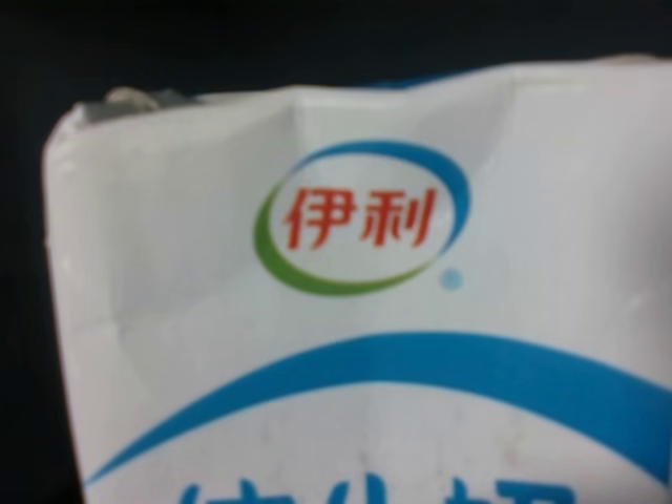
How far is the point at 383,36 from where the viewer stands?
0.643ft

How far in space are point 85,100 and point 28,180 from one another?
0.032m

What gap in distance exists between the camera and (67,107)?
201mm

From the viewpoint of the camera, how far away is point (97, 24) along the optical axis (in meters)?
0.197

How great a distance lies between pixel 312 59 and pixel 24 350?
135 millimetres

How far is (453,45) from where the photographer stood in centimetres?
19.6

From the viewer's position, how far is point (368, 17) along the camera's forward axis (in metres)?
0.195

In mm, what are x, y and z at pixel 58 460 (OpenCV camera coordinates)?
(-95, 70, 220)

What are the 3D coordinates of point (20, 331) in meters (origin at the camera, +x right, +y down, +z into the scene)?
(-0.104, 0.025, 0.213)

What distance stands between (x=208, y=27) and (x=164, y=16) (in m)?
0.014

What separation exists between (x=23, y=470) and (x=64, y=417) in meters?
0.025

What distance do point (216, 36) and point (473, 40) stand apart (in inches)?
3.11

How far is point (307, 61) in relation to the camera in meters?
0.197

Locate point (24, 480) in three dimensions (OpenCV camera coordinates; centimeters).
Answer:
(-10.7, 7.8, 22.2)

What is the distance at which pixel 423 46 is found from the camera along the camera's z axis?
0.645 feet

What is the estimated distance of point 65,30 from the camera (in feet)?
0.649

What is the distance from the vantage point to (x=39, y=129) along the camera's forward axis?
0.664 feet

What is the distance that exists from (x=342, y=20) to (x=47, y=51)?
9.2 cm
